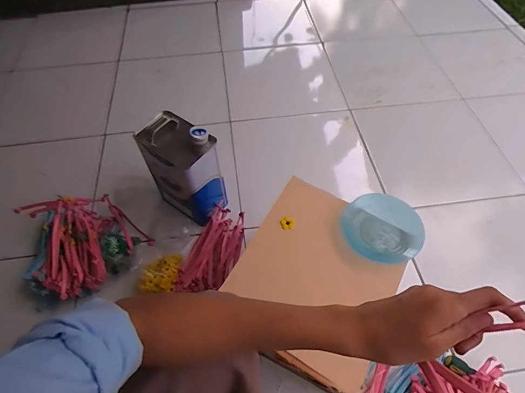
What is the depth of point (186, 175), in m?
0.719
